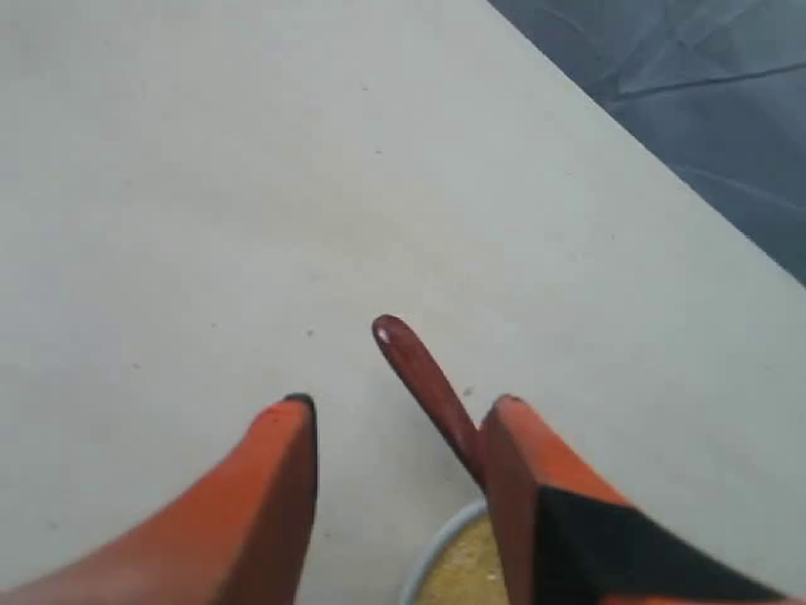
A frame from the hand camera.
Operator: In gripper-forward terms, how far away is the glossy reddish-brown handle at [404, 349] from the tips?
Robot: 3.8 in
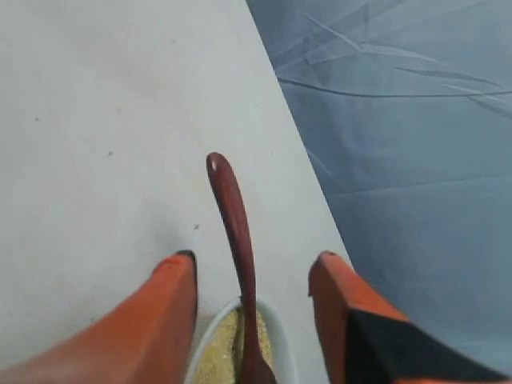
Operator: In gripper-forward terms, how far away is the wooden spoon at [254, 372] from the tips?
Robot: 2.6 in
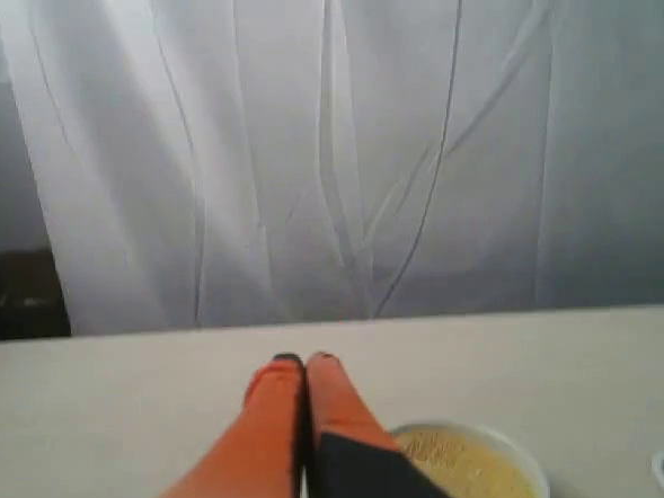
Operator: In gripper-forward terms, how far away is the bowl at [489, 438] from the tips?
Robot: 9.7 in
